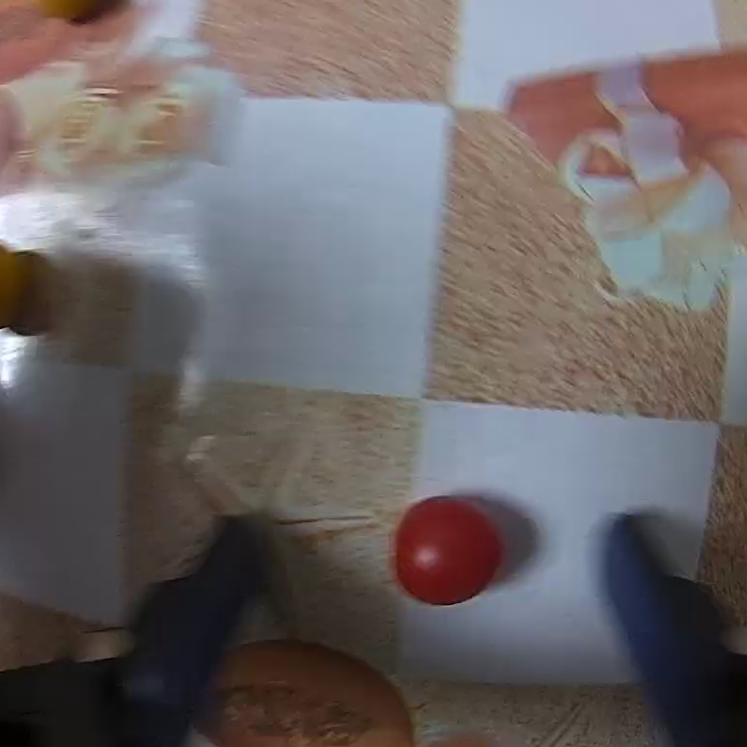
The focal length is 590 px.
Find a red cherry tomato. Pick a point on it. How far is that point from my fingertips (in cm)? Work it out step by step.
Where the fingertips would meet: at (431, 537), depth ≈ 12.9 cm
Red cherry tomato: at (443, 540), depth ≈ 10.3 cm
Ahead = object depth − fingertip depth = 10.3 − 12.9 = -2.6 cm
Right of the fingertips ≈ 0.2 cm
Down from the fingertips ≈ -0.7 cm
Distance = √(ahead² + right² + down²) = √((-2.6)² + 0.2² + (-0.7)²) = 2.7 cm
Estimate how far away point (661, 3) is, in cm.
12.1
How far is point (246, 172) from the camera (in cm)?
12.1
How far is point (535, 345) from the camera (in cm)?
12.1
